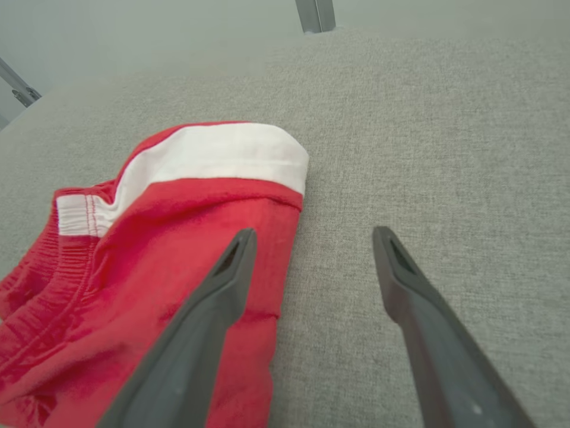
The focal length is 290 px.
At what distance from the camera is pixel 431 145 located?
0.174 m

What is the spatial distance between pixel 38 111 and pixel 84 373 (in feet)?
1.499

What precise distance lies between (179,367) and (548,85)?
0.255 m

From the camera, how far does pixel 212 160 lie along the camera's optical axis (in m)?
0.152

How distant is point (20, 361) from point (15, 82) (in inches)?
48.97

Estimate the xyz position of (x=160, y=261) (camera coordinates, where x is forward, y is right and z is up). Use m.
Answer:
(0.141, -0.058, -0.022)

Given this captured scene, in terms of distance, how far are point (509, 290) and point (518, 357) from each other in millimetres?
27

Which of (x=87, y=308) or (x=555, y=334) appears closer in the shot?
(x=555, y=334)

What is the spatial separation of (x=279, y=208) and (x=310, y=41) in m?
0.246

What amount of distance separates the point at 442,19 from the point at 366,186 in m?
0.221

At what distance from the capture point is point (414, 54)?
237 mm

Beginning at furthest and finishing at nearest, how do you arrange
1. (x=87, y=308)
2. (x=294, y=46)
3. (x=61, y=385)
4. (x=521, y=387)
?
(x=294, y=46) > (x=87, y=308) > (x=61, y=385) > (x=521, y=387)

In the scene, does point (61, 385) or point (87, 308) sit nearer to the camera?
point (61, 385)

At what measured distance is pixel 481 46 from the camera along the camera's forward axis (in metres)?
0.220

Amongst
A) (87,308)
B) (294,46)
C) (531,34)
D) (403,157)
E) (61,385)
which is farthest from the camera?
(294,46)

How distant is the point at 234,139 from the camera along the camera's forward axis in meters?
0.156

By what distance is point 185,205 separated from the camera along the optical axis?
0.146 meters

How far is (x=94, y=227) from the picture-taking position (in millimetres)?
164

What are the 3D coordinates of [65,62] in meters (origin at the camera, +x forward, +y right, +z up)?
(0.860, -0.643, 0.444)

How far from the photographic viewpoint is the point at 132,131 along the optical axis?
0.288 m

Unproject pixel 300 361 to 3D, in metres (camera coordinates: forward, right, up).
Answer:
(0.134, 0.007, -0.068)

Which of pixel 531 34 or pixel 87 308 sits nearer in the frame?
pixel 87 308

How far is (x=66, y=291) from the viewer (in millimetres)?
152
